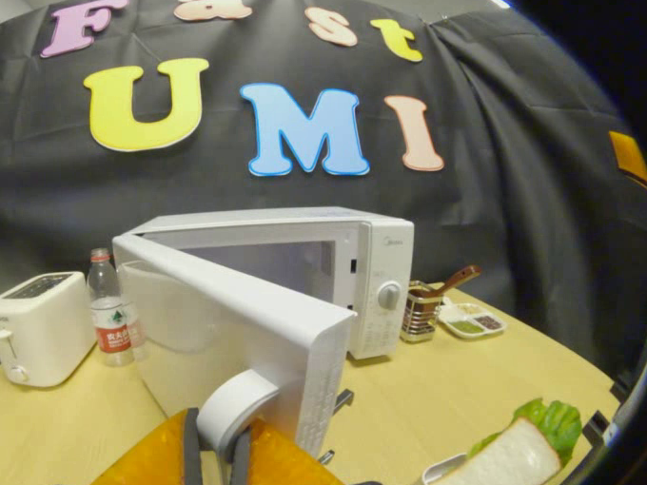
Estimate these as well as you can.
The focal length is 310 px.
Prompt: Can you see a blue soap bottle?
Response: no

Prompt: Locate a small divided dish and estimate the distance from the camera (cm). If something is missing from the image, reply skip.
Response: column 470, row 321, 67.7 cm

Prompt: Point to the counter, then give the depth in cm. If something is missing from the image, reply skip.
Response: column 24, row 441, 16.1 cm

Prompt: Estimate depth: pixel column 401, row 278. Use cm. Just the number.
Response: 49.2

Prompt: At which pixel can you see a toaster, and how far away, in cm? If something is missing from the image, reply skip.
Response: column 38, row 327, 28.6 cm

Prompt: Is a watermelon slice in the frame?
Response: no

